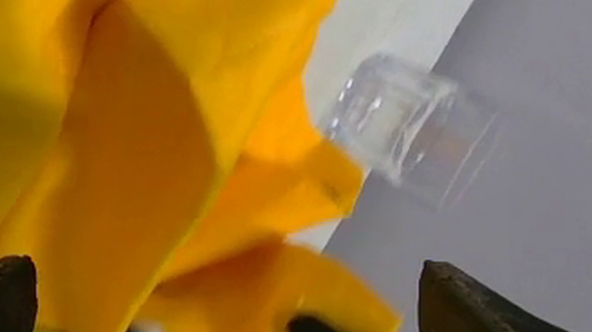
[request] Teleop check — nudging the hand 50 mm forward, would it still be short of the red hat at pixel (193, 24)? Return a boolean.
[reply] not in view
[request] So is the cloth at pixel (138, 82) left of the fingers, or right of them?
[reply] left
